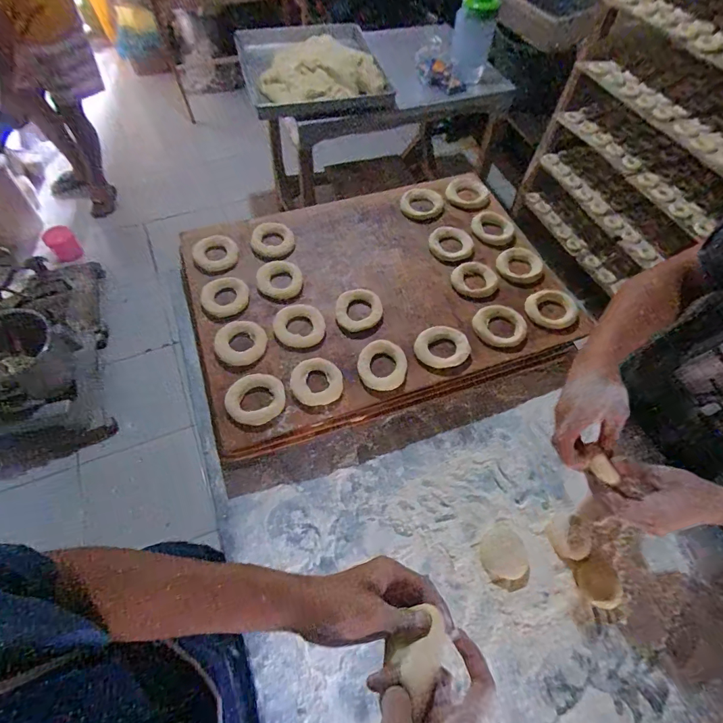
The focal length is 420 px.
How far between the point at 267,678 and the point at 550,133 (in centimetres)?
195.7

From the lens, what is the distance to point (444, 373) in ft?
2.02

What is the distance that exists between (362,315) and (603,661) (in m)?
0.53

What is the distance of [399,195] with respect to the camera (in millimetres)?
810

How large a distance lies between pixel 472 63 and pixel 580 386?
1.55 metres

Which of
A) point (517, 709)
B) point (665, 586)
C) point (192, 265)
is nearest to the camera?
point (517, 709)

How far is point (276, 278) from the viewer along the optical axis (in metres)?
0.70

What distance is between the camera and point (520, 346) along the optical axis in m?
0.64

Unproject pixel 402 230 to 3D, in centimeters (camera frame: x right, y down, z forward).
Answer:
(7.5, -24.1, 77.1)

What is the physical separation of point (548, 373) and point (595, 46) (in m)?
1.45

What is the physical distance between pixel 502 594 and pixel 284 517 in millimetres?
291

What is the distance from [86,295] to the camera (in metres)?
1.96

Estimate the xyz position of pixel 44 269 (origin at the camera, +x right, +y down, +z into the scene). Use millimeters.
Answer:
(-1521, -440, 2009)

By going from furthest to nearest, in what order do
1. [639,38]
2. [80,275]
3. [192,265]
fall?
[80,275]
[639,38]
[192,265]

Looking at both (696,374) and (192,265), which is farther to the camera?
(192,265)

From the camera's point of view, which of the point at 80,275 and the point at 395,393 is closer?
the point at 395,393

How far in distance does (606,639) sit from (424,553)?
0.23 m

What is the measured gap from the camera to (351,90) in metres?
1.52

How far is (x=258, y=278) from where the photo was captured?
27.26 inches

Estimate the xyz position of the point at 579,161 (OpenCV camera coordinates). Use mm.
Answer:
(836, -769, 1604)

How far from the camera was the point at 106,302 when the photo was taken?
7.081 ft

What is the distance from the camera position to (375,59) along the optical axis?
4.612 feet

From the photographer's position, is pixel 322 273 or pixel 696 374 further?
pixel 322 273
